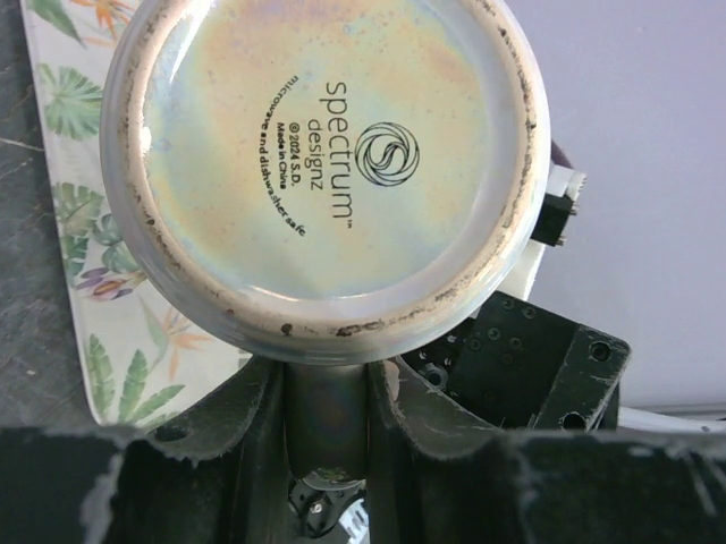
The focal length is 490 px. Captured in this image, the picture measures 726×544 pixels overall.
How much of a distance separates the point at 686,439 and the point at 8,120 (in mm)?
489

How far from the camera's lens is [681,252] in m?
0.586

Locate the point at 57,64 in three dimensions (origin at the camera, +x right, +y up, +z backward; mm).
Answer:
(-273, 186, -419)

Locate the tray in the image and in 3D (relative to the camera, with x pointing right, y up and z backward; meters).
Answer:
(106, 329), at (-0.216, -0.048, -0.398)

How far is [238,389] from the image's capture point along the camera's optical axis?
0.094 metres

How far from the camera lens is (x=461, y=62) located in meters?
0.085

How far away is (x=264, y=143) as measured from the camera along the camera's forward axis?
0.084 meters

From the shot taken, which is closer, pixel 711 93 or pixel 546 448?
pixel 546 448

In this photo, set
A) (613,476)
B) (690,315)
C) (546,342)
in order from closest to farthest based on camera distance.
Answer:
1. (613,476)
2. (546,342)
3. (690,315)

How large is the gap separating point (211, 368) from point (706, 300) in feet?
1.869

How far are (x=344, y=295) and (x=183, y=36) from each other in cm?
5.1

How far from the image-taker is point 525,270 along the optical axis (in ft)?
0.790

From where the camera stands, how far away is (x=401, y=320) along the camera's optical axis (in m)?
0.087

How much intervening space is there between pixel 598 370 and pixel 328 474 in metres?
0.135

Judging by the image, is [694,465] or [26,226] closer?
[694,465]

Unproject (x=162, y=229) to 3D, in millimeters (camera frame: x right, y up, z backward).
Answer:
(-34, 7, -81)

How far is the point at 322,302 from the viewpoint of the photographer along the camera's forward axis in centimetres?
8.6

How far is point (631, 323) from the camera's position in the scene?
26.08 inches
